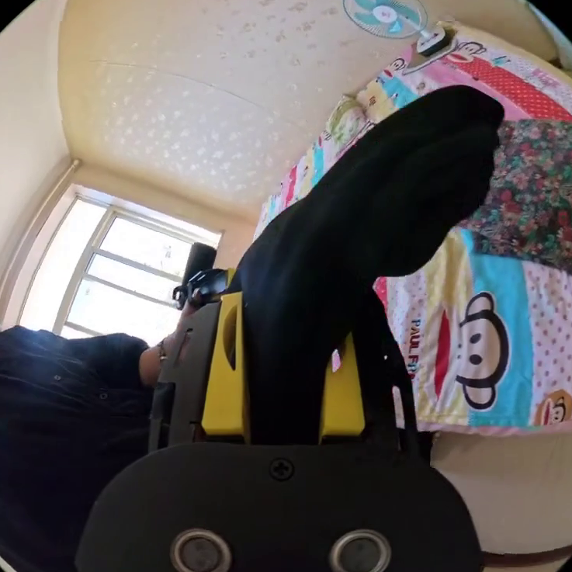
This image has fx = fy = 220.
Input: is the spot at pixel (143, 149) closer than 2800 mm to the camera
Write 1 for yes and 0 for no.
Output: 1
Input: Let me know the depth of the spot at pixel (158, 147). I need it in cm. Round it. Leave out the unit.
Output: 131
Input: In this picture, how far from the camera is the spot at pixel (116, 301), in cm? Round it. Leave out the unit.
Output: 158
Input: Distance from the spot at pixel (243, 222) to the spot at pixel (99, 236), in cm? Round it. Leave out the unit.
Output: 146
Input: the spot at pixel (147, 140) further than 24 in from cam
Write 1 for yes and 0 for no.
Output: 1
